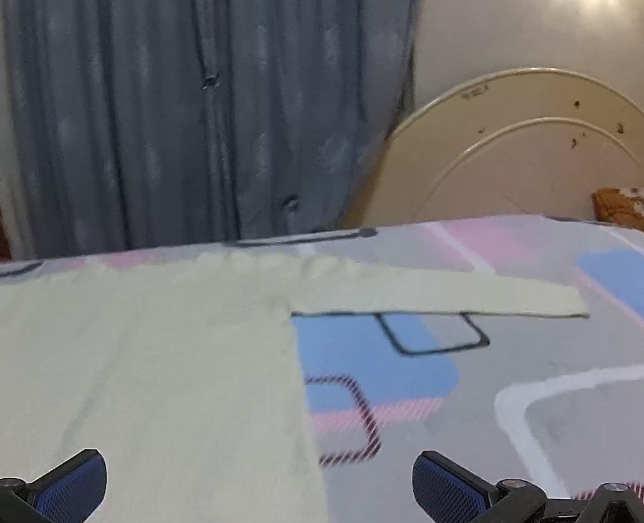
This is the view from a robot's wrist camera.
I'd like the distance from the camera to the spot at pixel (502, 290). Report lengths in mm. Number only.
565
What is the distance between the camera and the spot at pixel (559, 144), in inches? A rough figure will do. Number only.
65
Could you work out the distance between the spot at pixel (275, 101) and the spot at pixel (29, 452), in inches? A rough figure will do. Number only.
51
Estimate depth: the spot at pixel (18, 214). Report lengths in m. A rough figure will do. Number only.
1.37
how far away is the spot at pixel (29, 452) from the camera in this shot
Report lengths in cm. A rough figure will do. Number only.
29
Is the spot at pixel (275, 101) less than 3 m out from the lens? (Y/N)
Y
